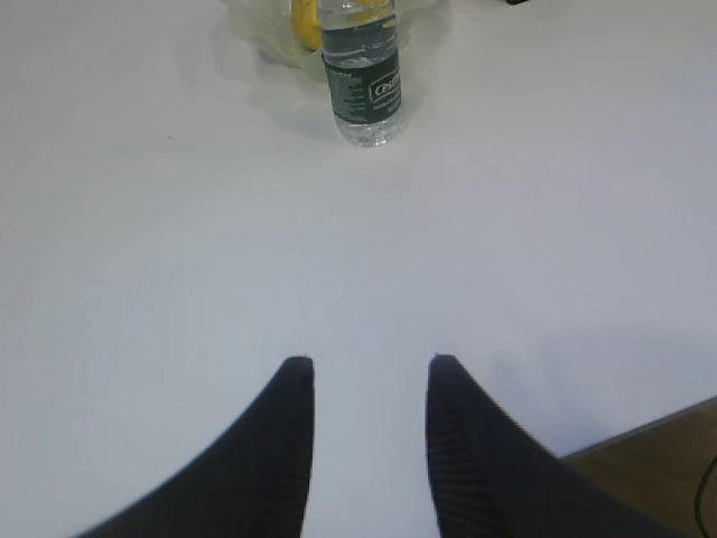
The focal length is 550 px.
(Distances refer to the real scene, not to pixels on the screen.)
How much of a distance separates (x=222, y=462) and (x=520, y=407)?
290mm

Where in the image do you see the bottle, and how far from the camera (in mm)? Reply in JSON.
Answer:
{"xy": [361, 79], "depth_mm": 419}

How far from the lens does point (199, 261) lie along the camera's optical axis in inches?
17.01

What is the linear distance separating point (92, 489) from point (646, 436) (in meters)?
0.33

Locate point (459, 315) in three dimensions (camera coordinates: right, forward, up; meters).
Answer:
(0.069, 0.376, -0.044)

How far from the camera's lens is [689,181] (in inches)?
16.39

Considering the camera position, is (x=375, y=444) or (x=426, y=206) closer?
(x=375, y=444)

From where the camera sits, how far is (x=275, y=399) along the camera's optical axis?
9.7 cm

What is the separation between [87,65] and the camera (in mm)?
619

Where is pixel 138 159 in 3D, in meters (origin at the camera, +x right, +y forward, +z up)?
(-0.204, 0.513, 0.084)

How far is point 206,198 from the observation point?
18.53 inches

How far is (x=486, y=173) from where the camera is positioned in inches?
17.64

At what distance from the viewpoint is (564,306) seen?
0.37 meters

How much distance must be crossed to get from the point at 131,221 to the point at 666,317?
0.41 metres

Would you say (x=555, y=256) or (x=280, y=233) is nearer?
(x=555, y=256)

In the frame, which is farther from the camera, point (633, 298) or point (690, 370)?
point (633, 298)

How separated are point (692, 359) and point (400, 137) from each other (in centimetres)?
27.7

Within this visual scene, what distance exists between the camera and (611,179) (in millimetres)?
426
